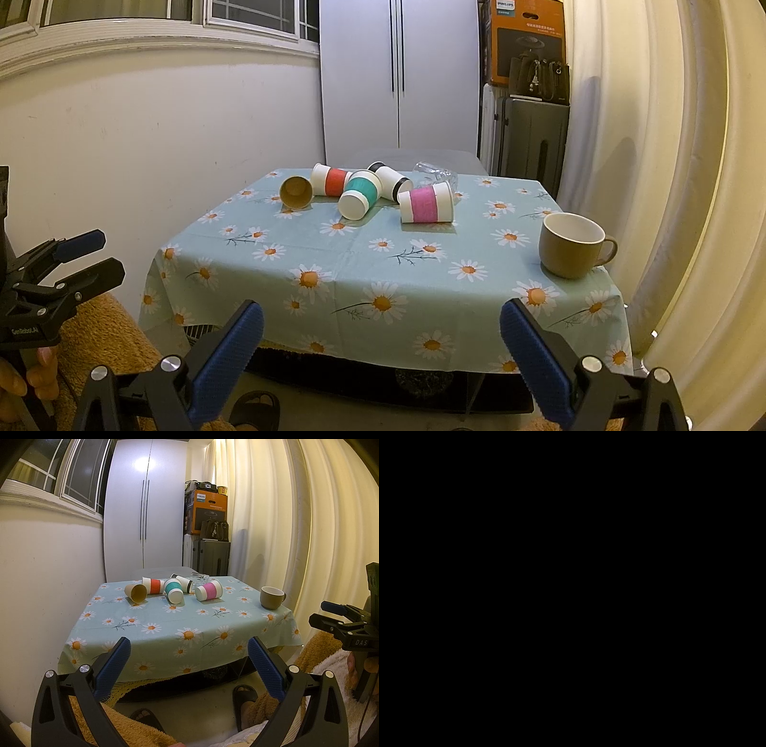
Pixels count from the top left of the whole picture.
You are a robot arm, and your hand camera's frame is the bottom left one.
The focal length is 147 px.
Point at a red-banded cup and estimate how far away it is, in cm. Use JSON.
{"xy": [153, 585], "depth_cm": 57.4}
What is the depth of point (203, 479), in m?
1.61
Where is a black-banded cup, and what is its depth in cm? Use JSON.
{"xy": [184, 583], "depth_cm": 60.6}
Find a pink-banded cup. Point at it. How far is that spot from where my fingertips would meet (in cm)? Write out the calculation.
Where the fingertips would meet: at (190, 635), depth: about 13.1 cm
Pink-banded cup: at (208, 590), depth: about 54.5 cm
Forward = object depth - fingertip depth = 54.5 - 13.1 = 41.4 cm
Right of the fingertips: about 7.0 cm
Down from the fingertips: about -6.0 cm
Total distance = sqrt(forward^2 + right^2 + down^2) = sqrt(41.4^2 + 7.0^2 + (-6.0)^2) = 42.4 cm
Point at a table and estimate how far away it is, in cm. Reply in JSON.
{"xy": [165, 652], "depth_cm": 35.6}
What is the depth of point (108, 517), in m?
1.37
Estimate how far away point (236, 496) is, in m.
1.20
